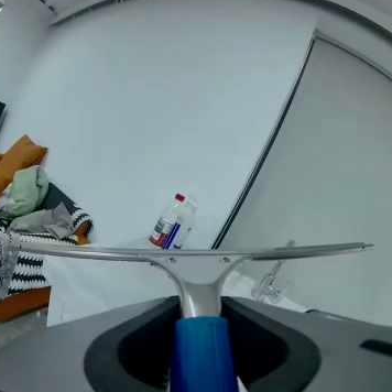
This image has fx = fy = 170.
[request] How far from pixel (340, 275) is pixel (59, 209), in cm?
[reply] About 161.2 cm, straight-line.
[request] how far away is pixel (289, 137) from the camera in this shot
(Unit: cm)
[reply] Looks like 83.8 cm.
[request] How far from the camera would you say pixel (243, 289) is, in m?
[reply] 0.575 m or so.
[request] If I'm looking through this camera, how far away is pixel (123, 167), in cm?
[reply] 84.3 cm from the camera.
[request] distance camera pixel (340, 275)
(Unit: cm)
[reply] It's about 66.9 cm away.
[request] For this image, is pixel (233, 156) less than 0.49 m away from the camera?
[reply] No.
